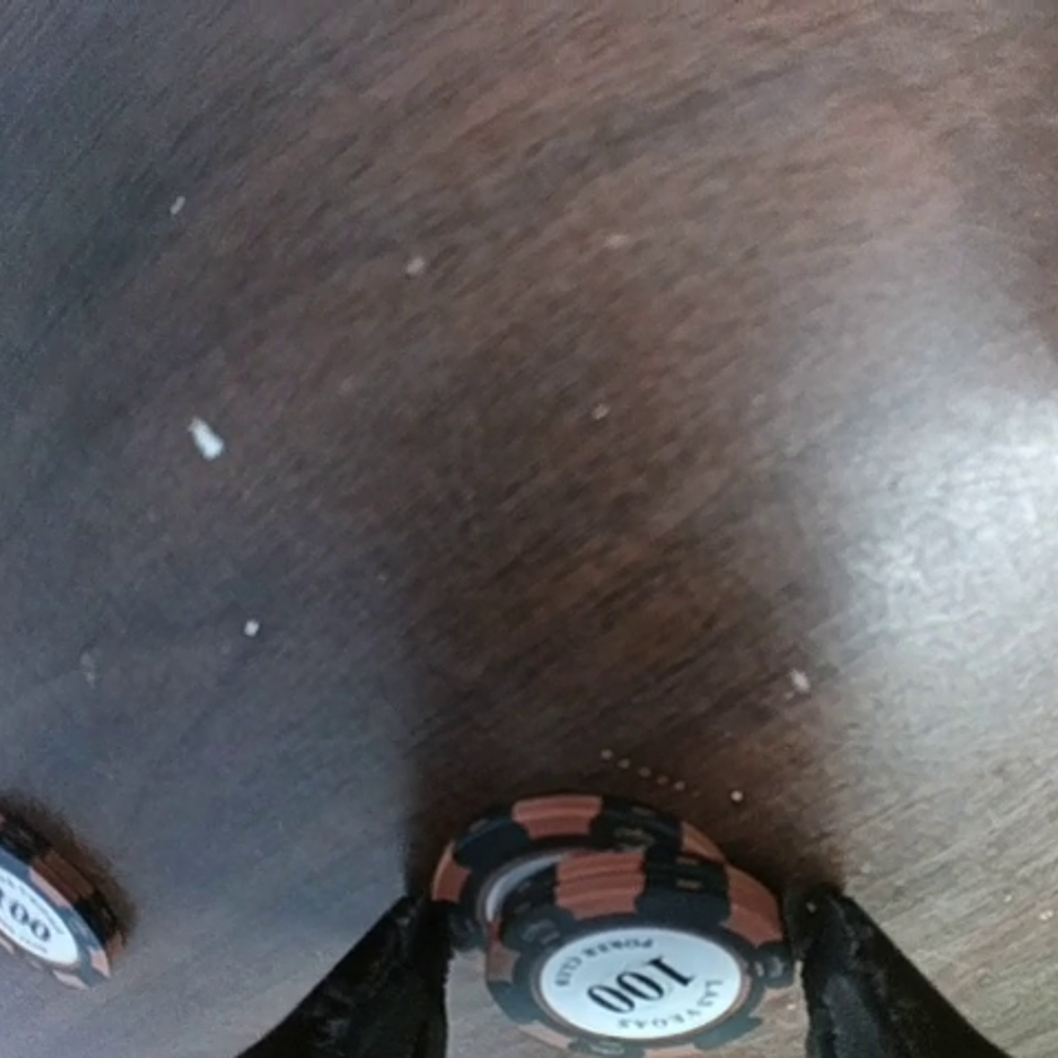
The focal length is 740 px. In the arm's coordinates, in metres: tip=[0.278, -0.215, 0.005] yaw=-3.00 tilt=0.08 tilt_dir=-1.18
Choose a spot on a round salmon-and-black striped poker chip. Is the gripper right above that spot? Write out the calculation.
Round salmon-and-black striped poker chip: pixel (34, 902)
Where the gripper would land: (626, 936)
Error right in the picture ≈ -0.102 m
Error up in the picture ≈ -0.007 m (as if seen from straight overhead; perspective puts the point's pixel above the landing spot)
Picture right, in the arm's axes = (cos(yaw), sin(yaw)) = (cos(-3.00), sin(-3.00)) = (-0.990, -0.141)
Picture up, in the arm's axes = (-sin(yaw), cos(yaw)) = (0.141, -0.990)
Move = error right × picture right + error up × picture up = -0.102 × (-0.990, -0.141) + (-0.007) × (0.141, -0.990) = (0.100, 0.021) m
New position = tip + move = (0.278, -0.215) + (0.100, 0.021) = (0.378, -0.194) m
Distance to move = √(0.100² + 0.021²) = 0.102 m
Lined up (within 0.02 m)? 0.102 ≥ 0.02, so no
